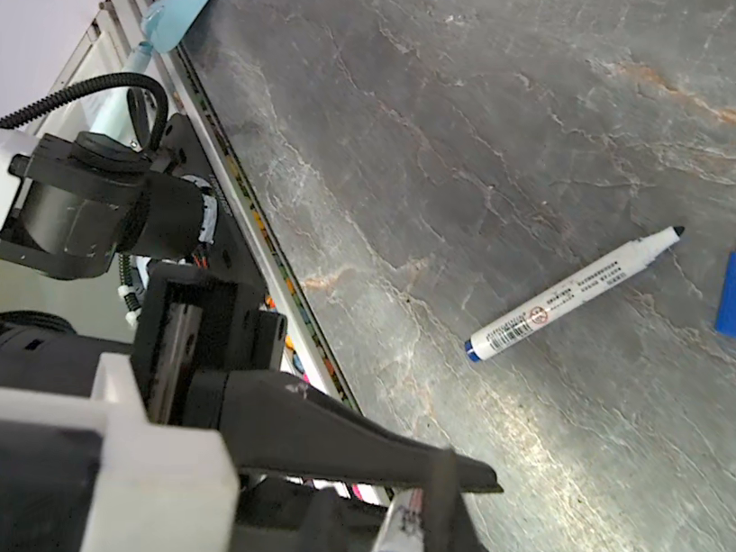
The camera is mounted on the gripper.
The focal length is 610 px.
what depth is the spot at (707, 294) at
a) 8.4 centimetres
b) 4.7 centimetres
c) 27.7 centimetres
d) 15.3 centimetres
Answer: c
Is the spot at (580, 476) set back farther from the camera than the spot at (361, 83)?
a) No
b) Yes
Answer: a
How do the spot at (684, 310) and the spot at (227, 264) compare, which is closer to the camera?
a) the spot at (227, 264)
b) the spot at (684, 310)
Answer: b
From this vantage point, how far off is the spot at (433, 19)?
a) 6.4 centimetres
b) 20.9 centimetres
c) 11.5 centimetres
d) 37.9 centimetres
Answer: d
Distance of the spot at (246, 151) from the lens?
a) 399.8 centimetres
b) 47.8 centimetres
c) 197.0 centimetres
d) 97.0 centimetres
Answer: b
